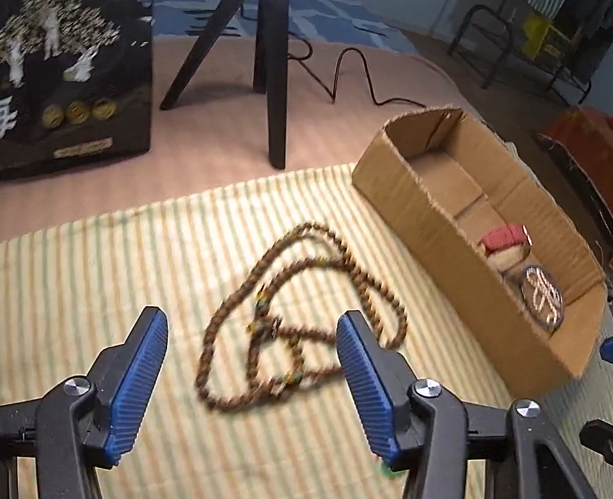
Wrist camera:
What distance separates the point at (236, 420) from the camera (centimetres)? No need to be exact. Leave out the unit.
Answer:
18
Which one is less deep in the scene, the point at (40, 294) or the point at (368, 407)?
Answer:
point at (368, 407)
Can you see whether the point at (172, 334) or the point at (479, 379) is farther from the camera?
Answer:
point at (479, 379)
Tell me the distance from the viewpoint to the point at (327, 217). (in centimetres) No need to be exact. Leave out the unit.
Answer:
29
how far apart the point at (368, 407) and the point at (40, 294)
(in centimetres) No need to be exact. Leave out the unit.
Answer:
20
